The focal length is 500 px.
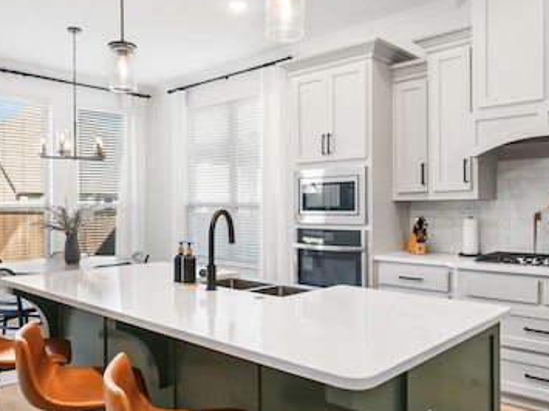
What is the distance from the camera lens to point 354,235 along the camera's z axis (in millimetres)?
3907

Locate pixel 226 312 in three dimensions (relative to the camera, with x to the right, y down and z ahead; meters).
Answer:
(-0.17, 0.37, 1.72)

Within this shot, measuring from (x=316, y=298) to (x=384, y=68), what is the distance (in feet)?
8.51

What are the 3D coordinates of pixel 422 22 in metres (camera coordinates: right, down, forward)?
(1.22, -1.50, 4.19)

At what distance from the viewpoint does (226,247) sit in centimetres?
600

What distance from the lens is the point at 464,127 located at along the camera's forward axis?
3.60 m

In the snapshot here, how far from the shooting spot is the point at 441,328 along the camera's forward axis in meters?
1.56

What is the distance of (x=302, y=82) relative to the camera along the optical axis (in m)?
4.32

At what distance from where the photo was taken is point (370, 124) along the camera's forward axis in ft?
12.7

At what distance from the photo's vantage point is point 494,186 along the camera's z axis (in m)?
3.78

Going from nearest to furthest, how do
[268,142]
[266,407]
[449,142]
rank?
1. [266,407]
2. [449,142]
3. [268,142]

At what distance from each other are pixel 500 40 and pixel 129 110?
4.77m

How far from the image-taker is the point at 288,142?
16.3 ft

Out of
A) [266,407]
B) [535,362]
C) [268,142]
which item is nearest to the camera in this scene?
[266,407]

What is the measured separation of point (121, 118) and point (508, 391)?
5467 millimetres

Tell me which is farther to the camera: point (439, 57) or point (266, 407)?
point (439, 57)

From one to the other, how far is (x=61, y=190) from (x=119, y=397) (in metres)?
5.35

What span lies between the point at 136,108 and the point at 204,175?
1.45m

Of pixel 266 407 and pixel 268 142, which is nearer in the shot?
pixel 266 407

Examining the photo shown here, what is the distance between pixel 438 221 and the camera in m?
4.12

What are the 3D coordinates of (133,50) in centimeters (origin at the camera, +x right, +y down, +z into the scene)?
(-74, -81, 264)

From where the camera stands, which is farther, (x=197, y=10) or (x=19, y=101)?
(x=19, y=101)

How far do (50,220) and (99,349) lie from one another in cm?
394
